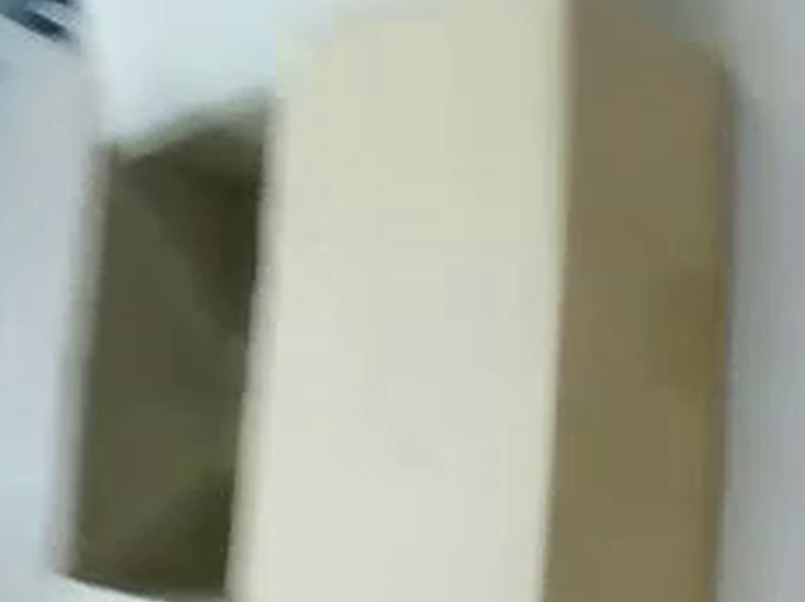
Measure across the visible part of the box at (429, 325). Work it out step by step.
Real span ≈ 18.2 cm
Opposite edges: (259, 314), (723, 346)
Span in pixels = √((723 − 259)² + (346 − 314)²) = 465 px
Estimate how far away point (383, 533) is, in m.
0.445
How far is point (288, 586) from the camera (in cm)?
46.4
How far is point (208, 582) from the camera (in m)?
0.733
